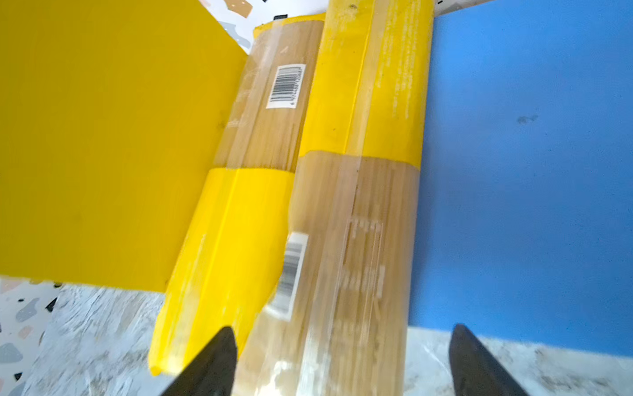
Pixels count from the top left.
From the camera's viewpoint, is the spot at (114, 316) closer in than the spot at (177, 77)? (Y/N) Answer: N
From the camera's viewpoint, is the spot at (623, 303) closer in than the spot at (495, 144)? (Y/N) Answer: Y
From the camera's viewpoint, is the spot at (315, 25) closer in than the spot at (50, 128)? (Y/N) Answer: N
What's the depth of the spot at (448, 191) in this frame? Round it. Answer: 16 cm
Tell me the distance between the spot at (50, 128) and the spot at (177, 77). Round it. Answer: 8 cm
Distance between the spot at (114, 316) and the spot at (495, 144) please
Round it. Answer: 56 cm
